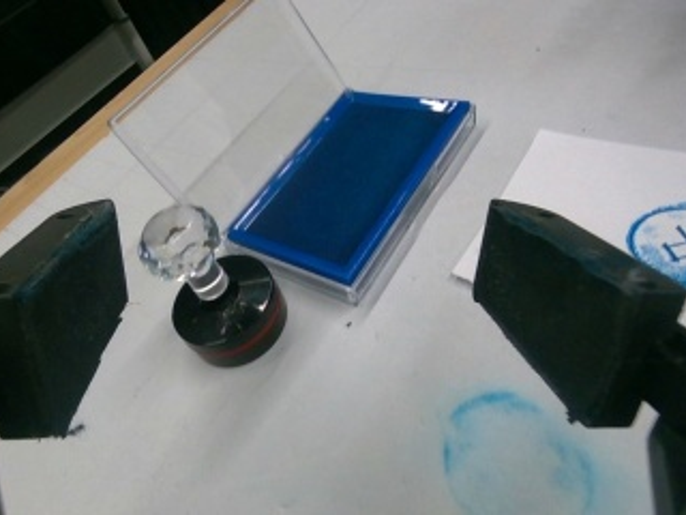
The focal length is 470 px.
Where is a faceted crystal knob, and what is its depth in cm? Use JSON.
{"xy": [181, 237], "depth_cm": 18.3}
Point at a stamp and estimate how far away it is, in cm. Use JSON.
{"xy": [678, 237], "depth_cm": 18.7}
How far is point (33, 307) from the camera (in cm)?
6.9
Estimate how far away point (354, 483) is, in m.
0.172
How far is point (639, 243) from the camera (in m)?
0.191
